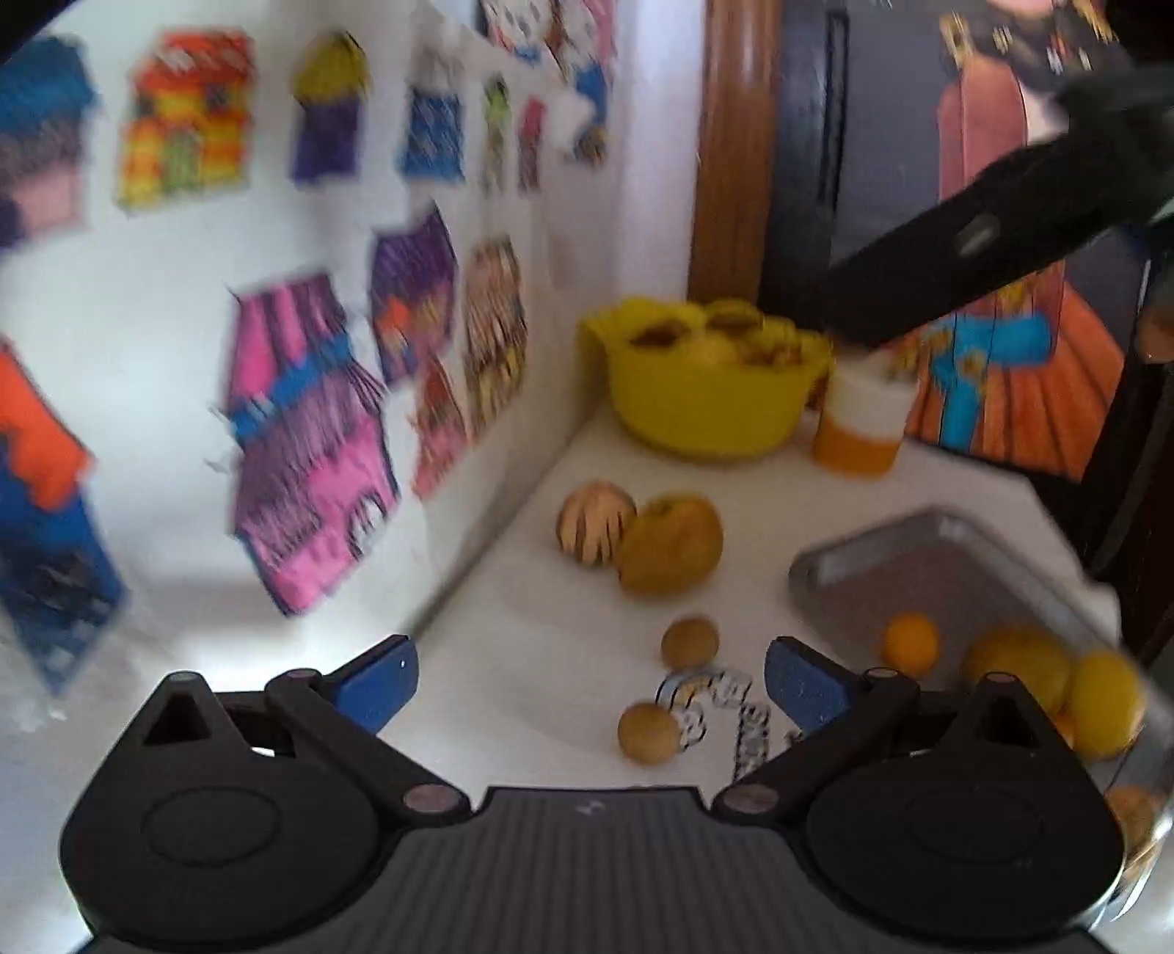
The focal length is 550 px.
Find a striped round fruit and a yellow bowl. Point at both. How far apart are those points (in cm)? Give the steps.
Striped round fruit: at (595, 521), depth ≈ 30.2 cm
Yellow bowl: at (705, 411), depth ≈ 38.2 cm
Difference in the image plane ≈ 11.1 cm
Depth difference = 38.2 - 30.2 = 8.0 cm
Distance = sqrt(difference in the image plane^2 + depth difference^2) = sqrt(11.1^2 + 8.0^2) = 13.7 cm
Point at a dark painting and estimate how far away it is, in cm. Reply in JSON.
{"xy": [1028, 367], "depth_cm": 61.9}
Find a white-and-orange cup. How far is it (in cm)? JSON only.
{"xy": [866, 425], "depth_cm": 39.8}
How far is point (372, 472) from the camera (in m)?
0.192
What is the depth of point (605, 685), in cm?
24.5
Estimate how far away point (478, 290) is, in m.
0.242
